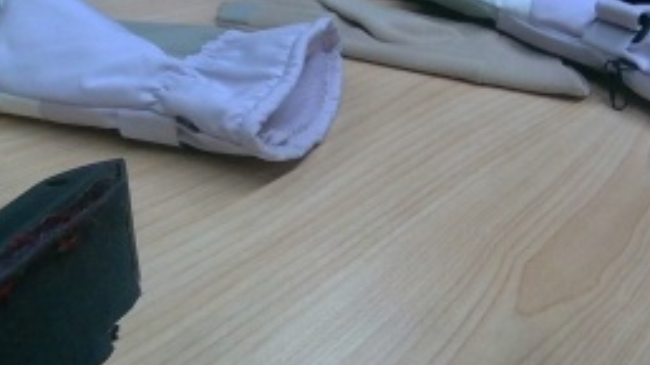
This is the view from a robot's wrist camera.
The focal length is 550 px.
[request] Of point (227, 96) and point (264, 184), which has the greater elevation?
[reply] point (227, 96)
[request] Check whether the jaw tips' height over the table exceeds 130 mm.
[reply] No.
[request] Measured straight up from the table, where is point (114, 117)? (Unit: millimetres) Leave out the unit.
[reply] 17
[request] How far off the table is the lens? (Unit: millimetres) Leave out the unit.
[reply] 132
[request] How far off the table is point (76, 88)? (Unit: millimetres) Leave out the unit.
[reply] 27
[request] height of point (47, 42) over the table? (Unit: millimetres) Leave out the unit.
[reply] 38
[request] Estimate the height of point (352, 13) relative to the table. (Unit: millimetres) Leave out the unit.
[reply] 19
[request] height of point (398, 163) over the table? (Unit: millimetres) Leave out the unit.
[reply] 0
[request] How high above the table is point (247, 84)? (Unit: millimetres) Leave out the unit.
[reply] 34
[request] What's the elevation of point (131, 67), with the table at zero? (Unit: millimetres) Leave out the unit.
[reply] 34
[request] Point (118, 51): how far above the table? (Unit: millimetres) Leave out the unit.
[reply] 37
